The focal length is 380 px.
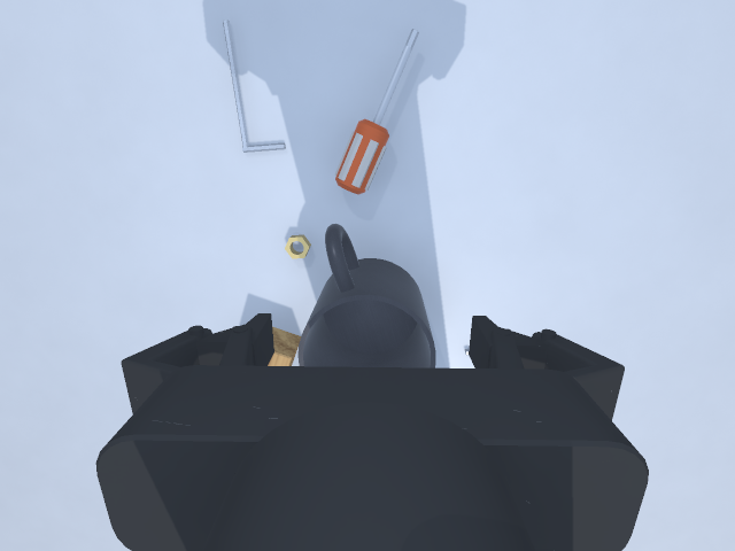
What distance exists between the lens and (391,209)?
0.911 feet

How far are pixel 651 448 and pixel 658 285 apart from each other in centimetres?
15.1

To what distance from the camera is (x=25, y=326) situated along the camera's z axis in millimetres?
320

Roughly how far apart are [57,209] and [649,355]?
0.472 meters

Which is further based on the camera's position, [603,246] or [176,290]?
[176,290]

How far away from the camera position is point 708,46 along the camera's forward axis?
0.239m

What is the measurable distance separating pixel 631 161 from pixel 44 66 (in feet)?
1.327

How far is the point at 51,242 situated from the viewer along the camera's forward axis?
11.68 inches

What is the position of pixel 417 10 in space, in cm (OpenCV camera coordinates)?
(3.1, -16.6, 24.0)

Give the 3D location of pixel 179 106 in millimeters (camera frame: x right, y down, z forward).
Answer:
(-129, -117, 263)

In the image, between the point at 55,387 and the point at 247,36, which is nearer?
the point at 247,36

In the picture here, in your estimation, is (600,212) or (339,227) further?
(600,212)

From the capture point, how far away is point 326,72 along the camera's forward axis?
0.829ft

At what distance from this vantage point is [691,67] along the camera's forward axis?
0.243 meters

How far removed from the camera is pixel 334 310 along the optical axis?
0.299 metres

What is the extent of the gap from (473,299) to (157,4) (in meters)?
0.294

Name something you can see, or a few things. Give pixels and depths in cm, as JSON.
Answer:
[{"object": "mug", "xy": [366, 320], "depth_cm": 30.1}, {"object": "nut", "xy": [293, 250], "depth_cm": 28.6}, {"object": "hex key", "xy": [239, 99], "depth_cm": 25.6}, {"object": "screwdriver", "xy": [370, 137], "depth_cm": 24.2}]

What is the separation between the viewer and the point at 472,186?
270mm
